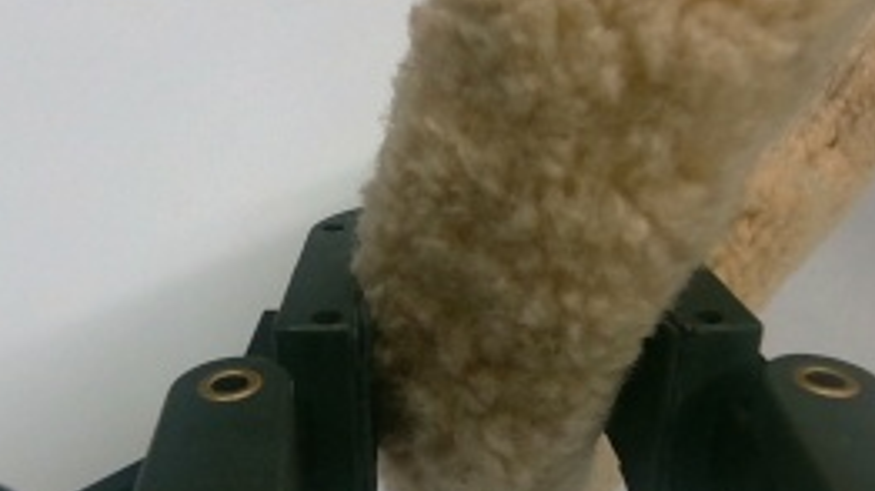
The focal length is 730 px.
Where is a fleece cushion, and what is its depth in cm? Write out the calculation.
Position in the image: (599, 165)
Endpoints: (413, 31), (722, 229)
Size in the image = √((722 − 413)² + (229 − 31)²) = 367 px
True size ≈ 3.8 cm
Distance = focal length × true size ÷ size in the image = 730 × 3.8 ÷ 367 = 7.6 cm
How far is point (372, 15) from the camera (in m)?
0.282
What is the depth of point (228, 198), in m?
0.210
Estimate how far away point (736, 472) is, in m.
0.079
